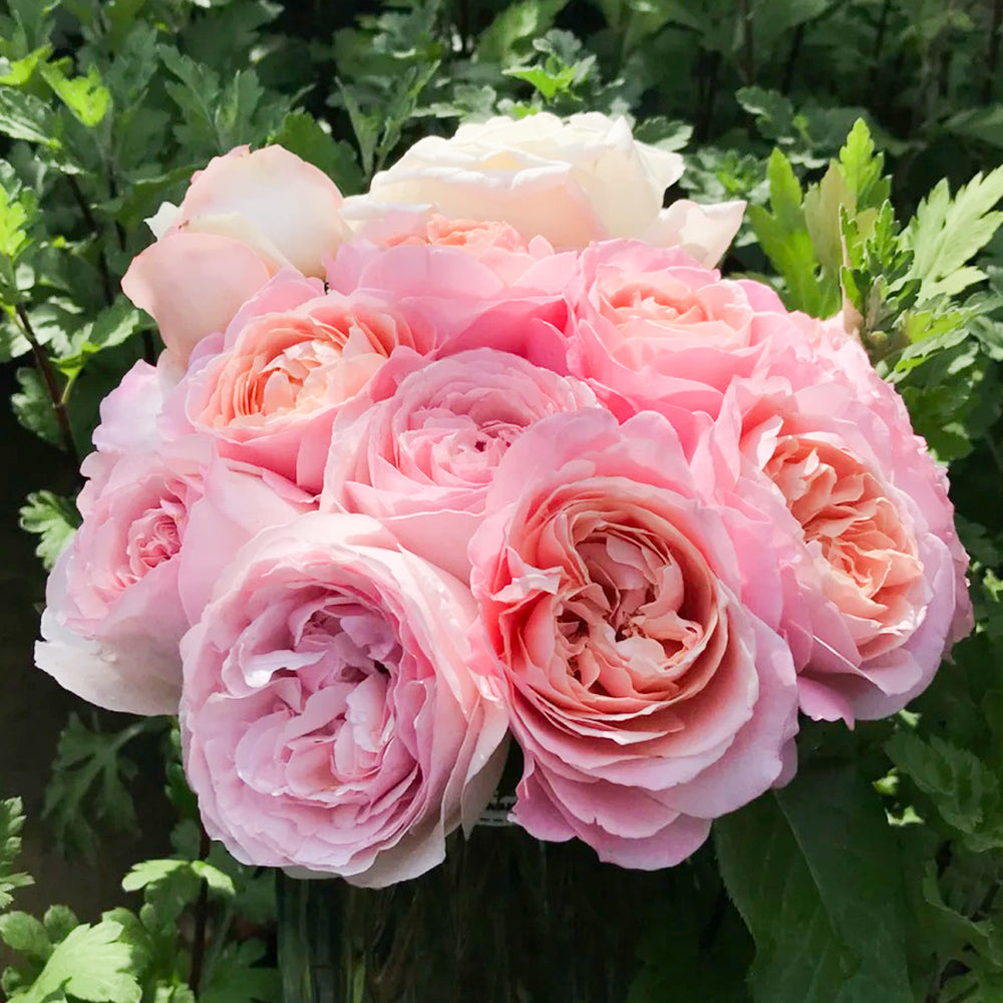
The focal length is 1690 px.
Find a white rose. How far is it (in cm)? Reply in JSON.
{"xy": [553, 184], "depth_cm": 47.3}
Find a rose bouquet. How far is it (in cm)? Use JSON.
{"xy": [492, 507], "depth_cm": 41.1}
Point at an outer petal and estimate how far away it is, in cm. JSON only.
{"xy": [272, 203], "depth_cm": 48.2}
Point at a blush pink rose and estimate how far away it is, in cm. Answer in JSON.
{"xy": [631, 641], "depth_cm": 41.1}
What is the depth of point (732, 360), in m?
0.44
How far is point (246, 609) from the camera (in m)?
0.41
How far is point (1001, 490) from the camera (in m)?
0.70
